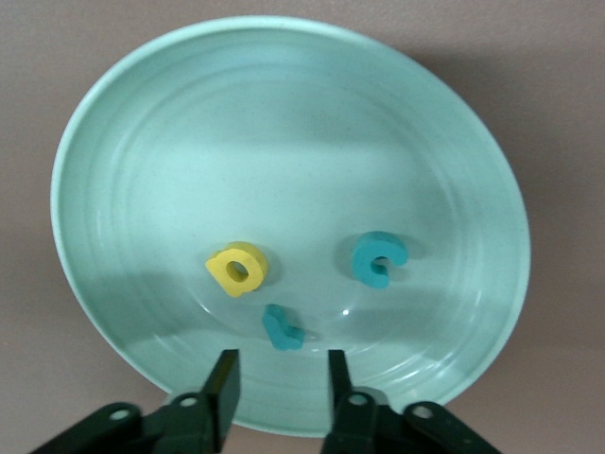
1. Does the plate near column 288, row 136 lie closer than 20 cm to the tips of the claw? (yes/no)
yes
